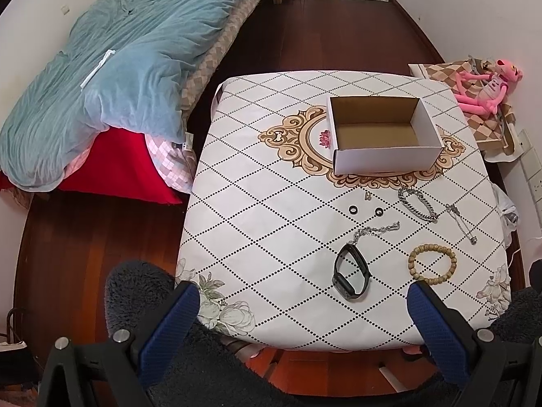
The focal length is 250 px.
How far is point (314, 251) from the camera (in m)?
0.367
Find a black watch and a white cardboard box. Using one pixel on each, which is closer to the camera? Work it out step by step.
Black watch: pixel (340, 282), depth ≈ 31.8 cm
White cardboard box: pixel (378, 135), depth ≈ 44.6 cm
Comparison: 31.8 < 44.6
Closer to the camera: black watch
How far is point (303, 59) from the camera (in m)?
1.270
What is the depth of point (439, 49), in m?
1.153
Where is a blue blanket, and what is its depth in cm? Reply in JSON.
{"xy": [159, 24], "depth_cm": 56.1}
